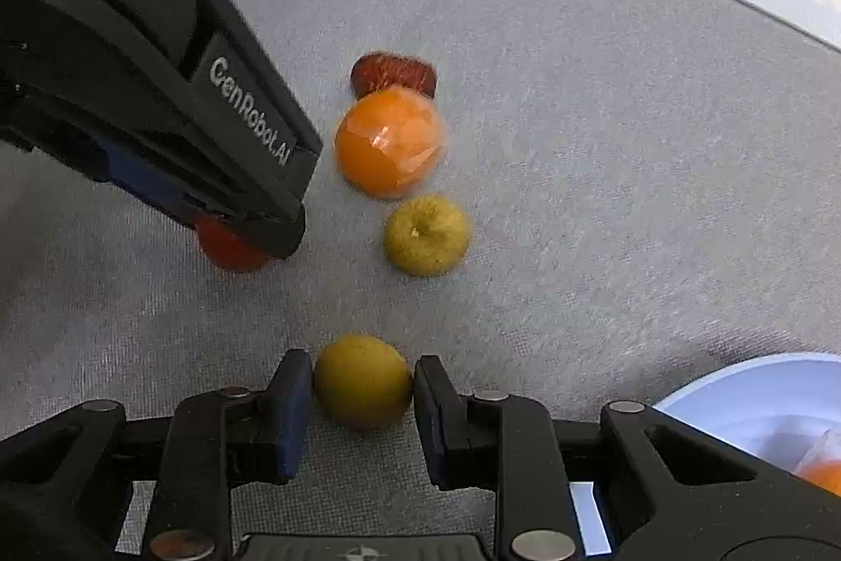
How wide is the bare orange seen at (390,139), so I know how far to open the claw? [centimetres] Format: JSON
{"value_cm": 3.5}
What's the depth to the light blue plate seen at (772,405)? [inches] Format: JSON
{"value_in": 6.0}
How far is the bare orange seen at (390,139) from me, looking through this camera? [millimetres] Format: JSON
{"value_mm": 202}
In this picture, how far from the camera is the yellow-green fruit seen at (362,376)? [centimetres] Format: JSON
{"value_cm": 14.0}
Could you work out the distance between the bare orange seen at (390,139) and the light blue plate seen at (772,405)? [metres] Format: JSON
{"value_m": 0.152}
